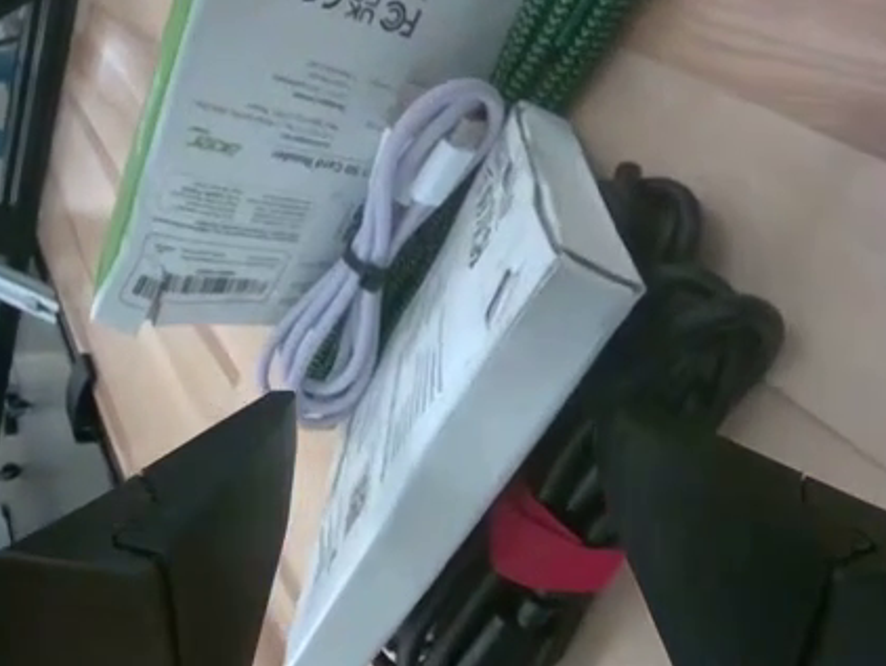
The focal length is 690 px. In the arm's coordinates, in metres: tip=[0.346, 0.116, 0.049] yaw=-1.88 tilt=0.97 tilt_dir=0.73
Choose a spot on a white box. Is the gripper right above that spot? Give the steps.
White box: pixel (475, 347)
Spot straight below the gripper: (449, 415)
Gap right in the image ≈ 0.003 m
Gap up in the image ≈ 0.011 m
Image right, in the arm's axes = (cos(yaw), sin(yaw)) = (cos(-1.88), sin(-1.88)) = (-0.304, -0.953)
Image up, in the arm's axes = (-sin(yaw), cos(yaw)) = (0.953, -0.304)
Move = gap right × image right + gap up × image up = 0.003 × (-0.304, -0.953) + 0.011 × (0.953, -0.304) = (0.010, -0.006) m
Target = tip + move = (0.346, 0.116) + (0.010, -0.006) = (0.356, 0.110) m
Distance to move = √(0.010² + (-0.006)²) = 0.012 m
Lined up (within 0.02 m)? 0.012 < 0.02, so yes
